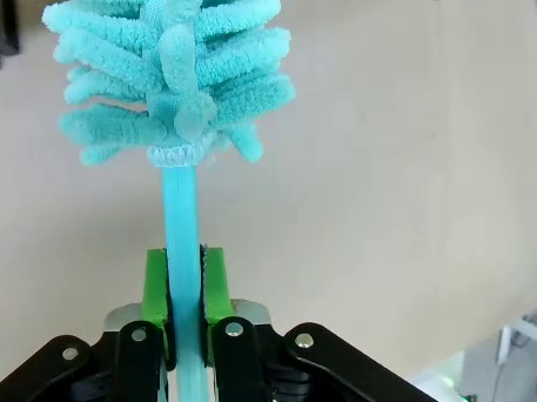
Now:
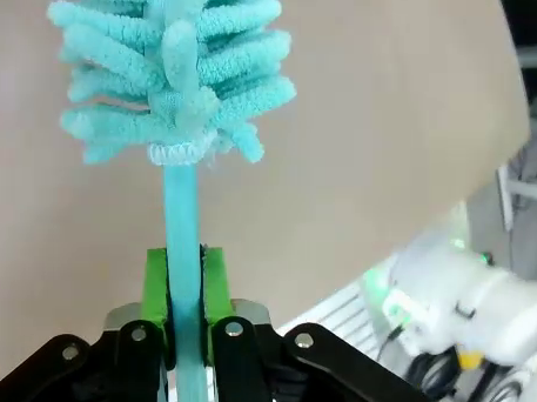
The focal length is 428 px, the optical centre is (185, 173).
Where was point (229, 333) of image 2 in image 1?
on the gripper
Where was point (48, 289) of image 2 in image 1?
[36, 340]
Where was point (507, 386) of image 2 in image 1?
out of view
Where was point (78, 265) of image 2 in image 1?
[71, 326]
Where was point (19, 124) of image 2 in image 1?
[51, 175]
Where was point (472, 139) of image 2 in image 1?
[492, 294]
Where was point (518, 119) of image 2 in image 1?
out of view
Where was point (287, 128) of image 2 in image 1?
[316, 251]
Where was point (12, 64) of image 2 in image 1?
[60, 113]
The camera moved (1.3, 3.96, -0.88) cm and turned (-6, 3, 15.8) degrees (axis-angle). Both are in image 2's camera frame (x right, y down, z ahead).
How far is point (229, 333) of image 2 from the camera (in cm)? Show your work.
Same point in image 1: it moves with the camera, so can't triangulate
Estimated depth: about 10.5 cm
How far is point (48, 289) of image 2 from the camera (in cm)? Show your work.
Same point in image 1: (36, 340)
Lens distortion: too large to triangulate
Estimated depth: about 36.0 cm
